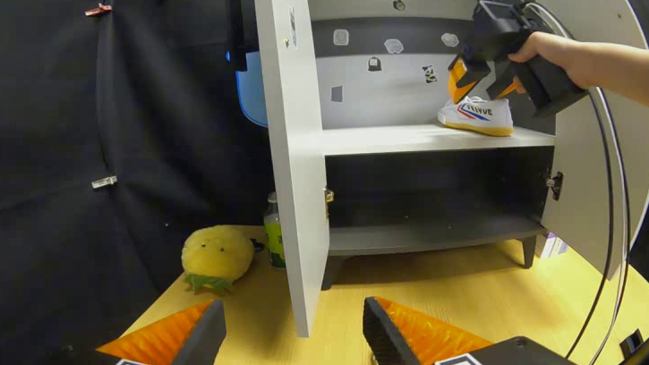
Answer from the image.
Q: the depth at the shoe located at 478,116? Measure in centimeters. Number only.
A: 48.5
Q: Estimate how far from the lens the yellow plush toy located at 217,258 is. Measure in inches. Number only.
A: 22.8
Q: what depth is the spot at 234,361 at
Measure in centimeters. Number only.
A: 36.7
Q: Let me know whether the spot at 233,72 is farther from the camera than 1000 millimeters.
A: no
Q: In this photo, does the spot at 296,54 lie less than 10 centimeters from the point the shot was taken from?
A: no
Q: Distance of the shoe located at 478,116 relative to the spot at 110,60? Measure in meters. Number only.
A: 1.079
